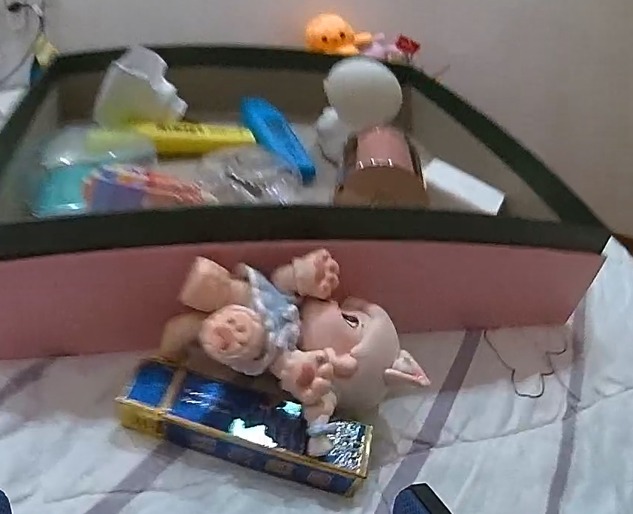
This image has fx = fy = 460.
Operator: Estimate the real-world distance between the point at (276, 482) and the point at (7, 134). Answer in metres.
Robot: approx. 0.188 m
Operator: Depth estimate for the point at (73, 94), please. Answer in metres.
Robot: approx. 0.297 m
Operator: Looking at this photo, is the point at (7, 134) farther from the camera than the point at (359, 351)?
Robot: yes
Operator: If you stretched a string from the point at (251, 55) straight to the point at (525, 54), how long would it be, in metres?
Robot: approx. 1.555 m
Operator: Of the point at (227, 79) and the point at (276, 482), which lies nearer to the camera?
Robot: the point at (276, 482)
Operator: What depth does the camera see the point at (251, 55) at, in metres?
Robot: approx. 0.332 m
Operator: Can you tell if the point at (525, 54) is more than 4 m away from the camera?
Robot: no
Operator: Judging from the image, how far is the point at (359, 351) from the point at (227, 79), in metres?
Robot: approx. 0.268 m
